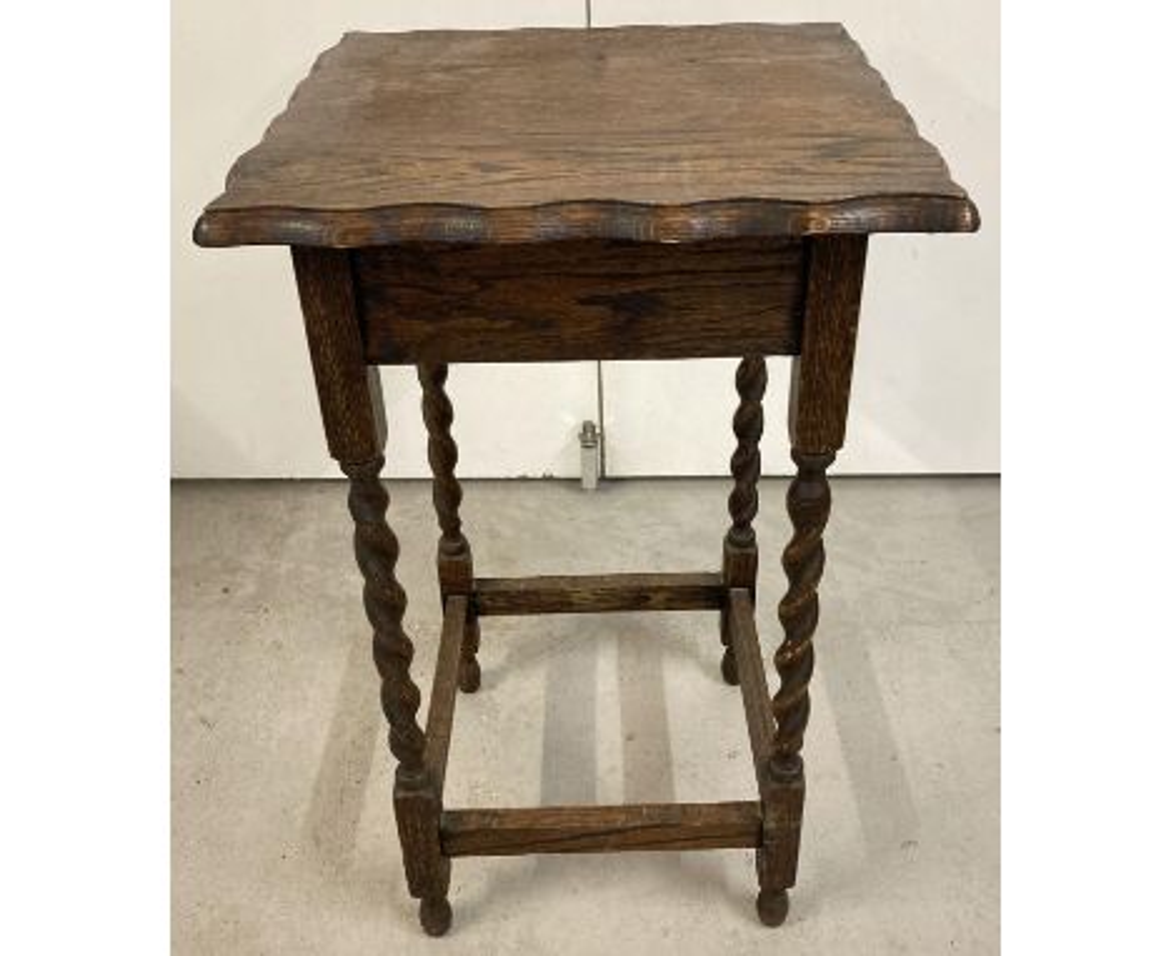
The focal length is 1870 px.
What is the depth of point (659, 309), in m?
1.247
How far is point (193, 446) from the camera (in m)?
2.172
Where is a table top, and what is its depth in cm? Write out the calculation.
Position in the image: (586, 143)
Opposite edges: (233, 166), (917, 136)
Size in pixels = √((917 − 233)² + (166 − 136)²) = 685 px
True size ≈ 46.7 cm
Distance from the camera = focal length × true size / size in pixels = 1870 × 46.7 / 685 = 127.5 cm
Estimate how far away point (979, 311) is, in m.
2.019
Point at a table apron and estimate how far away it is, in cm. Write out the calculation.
Position in the image: (581, 299)
Opposite edges: (361, 304), (801, 294)
Size in pixels = √((801 − 361)² + (304 − 294)²) = 440 px
True size ≈ 29.3 cm
Distance from the camera = focal length × true size / size in pixels = 1870 × 29.3 / 440 = 124.5 cm
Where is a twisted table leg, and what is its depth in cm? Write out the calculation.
Position in the image: (401, 696)
Opposite edges: (366, 461), (436, 932)
Size in pixels = √((436 − 366)² + (932 − 461)²) = 476 px
True size ≈ 36.3 cm
Distance from the camera = focal length × true size / size in pixels = 1870 × 36.3 / 476 = 142.6 cm
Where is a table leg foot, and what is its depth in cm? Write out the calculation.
Position in the image: (471, 656)
Opposite edges: (469, 691), (471, 616)
Size in pixels = √((471 − 469)² + (691 − 616)²) = 75 px
True size ≈ 7.2 cm
Distance from the camera = focal length × true size / size in pixels = 1870 × 7.2 / 75 = 179.5 cm
